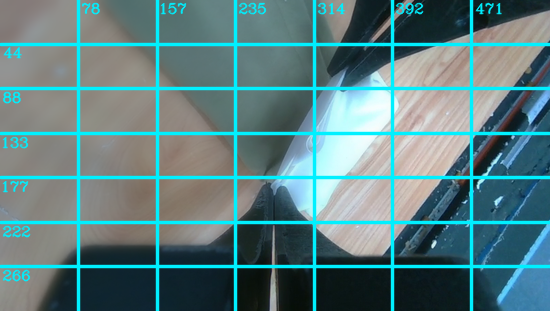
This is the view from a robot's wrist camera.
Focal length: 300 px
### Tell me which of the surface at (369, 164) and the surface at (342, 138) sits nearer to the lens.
The surface at (342, 138) is closer.

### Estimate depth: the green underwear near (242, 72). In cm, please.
17.3 cm or so.

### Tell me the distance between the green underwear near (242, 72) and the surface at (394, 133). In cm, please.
That's roughly 12.3 cm.

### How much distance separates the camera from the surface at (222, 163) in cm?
Somewhere near 17.6 cm.

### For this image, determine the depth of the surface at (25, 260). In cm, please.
About 14.7 cm from the camera.

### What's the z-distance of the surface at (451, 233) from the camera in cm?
Around 26.1 cm.

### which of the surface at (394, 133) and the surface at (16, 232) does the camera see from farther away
The surface at (394, 133), by depth.

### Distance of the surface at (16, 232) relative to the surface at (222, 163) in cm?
Roughly 10.6 cm.

